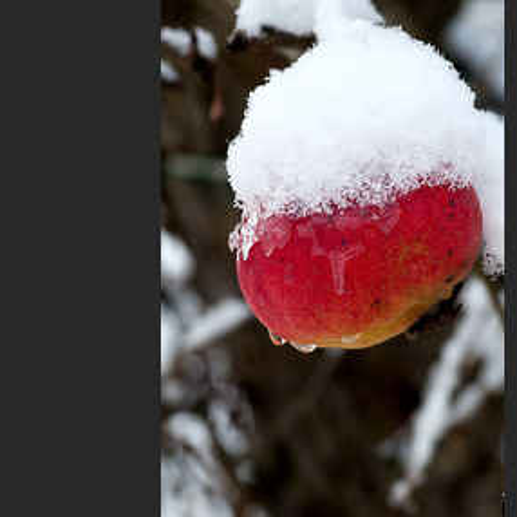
<question>Range to the red apple? Measure in cm.</question>
<answer>I'd estimate 32.2 cm.</answer>
<question>Estimate the distance between the camera and pixel (257,244). Measure in cm.</question>
<answer>Looks like 33.3 cm.</answer>
<question>Along the viewing direction, how far away is pixel (331,125)? Measure in cm.</question>
<answer>The depth is 32.0 cm.</answer>
<question>How far does pixel (429,246) lie from the point of view of this shot? Measure in cm.</question>
<answer>Around 32.8 cm.</answer>
<question>How far is it from pixel (257,244) over to the red apple located at (360,266)? Measure in cm.</question>
<answer>Looks like 3.1 cm.</answer>
<question>What distance is pixel (344,55) from the camera at? Measure in cm.</question>
<answer>Its depth is about 32.6 cm.</answer>
